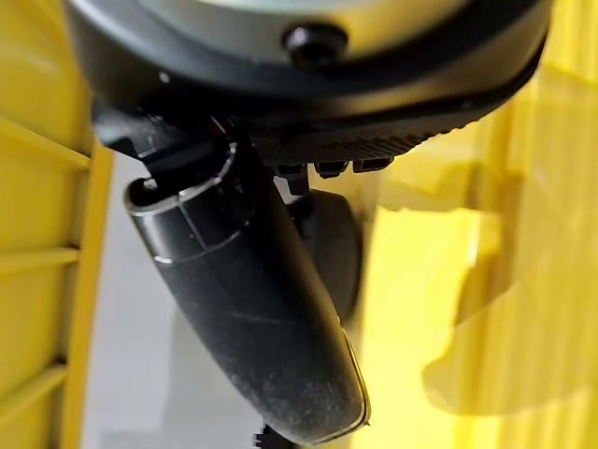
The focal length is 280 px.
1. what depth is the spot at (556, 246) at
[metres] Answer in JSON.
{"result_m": 0.108}
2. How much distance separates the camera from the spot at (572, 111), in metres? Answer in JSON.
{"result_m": 0.110}
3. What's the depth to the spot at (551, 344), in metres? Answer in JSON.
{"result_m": 0.107}
